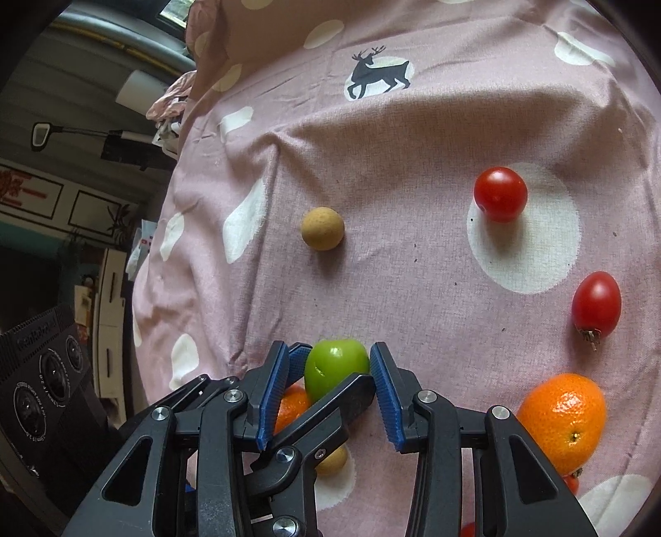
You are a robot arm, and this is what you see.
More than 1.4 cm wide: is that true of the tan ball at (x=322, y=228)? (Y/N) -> Y
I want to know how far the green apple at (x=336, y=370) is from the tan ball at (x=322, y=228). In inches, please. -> Roughly 3.2 in.
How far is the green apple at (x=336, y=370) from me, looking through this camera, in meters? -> 0.116 m or so.
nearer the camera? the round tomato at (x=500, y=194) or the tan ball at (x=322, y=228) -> Pretty sure it's the round tomato.
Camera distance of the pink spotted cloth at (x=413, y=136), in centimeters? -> Depth: 12.5 cm.
